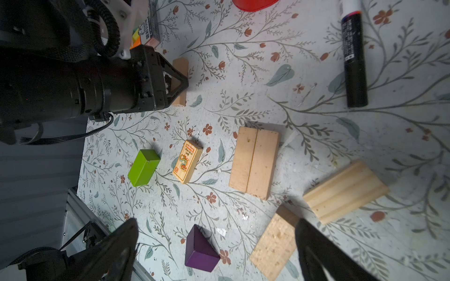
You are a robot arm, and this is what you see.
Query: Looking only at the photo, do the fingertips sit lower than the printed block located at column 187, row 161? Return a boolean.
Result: True.
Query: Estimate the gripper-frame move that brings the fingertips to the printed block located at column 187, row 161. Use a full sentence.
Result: The hand-frame displacement from the fingertips to the printed block located at column 187, row 161 is 0.044 meters left, 0.054 meters down and 0.141 meters forward.
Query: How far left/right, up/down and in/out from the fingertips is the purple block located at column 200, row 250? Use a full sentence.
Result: The TCP reaches the purple block located at column 200, row 250 after a tool-frame translation of 0.020 meters left, 0.136 meters down and 0.063 meters forward.
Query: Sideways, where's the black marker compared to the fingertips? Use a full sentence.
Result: With respect to the gripper tips, the lateral displacement of the black marker is 0.128 meters right.
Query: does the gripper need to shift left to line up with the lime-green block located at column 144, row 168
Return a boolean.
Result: True
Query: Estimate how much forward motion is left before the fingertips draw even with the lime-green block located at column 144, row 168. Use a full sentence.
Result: The forward distance from the fingertips along the gripper's pointing direction to the lime-green block located at column 144, row 168 is 0.167 meters.
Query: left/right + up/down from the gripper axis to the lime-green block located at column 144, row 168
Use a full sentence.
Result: In the gripper's frame, pointing the fingers straight at the lime-green block located at column 144, row 168 calls for a shift of 0.127 meters left and 0.085 meters down.
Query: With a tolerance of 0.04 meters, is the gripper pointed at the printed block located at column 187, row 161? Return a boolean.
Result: False
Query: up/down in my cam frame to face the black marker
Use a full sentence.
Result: In the wrist camera image, pointing straight at the black marker requires the gripper to move up.
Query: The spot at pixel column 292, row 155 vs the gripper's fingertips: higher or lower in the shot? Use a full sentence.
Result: The spot at pixel column 292, row 155 is higher in the shot.
